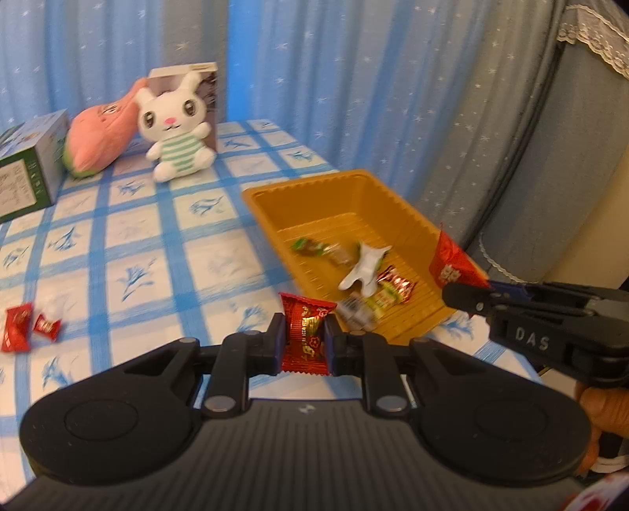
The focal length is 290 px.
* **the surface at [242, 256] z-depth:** 37.4 centimetres.
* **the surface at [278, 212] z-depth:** 40.4 centimetres.
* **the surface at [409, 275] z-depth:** 38.7 centimetres.
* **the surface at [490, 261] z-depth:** 107.6 centimetres.
